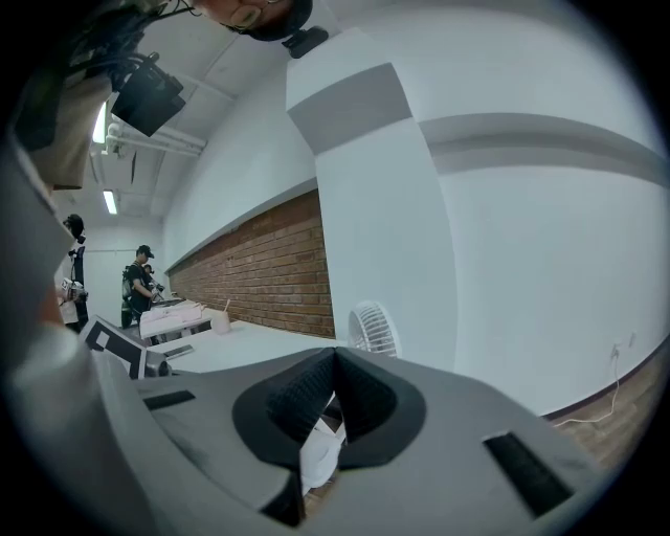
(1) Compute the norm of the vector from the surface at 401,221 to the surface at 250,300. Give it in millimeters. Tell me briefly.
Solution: Around 1151 mm, point to point.
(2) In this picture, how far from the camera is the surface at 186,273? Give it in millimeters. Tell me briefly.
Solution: Depth: 2075 mm.
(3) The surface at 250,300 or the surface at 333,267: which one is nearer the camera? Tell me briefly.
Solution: The surface at 333,267, it seems.
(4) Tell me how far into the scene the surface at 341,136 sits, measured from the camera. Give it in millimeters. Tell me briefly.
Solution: Roughly 482 mm.
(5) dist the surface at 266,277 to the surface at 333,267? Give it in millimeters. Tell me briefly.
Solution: Estimated: 645 mm.
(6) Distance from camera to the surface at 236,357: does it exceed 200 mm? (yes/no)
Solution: yes
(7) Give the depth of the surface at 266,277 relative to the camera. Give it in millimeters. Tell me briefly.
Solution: About 1012 mm from the camera.
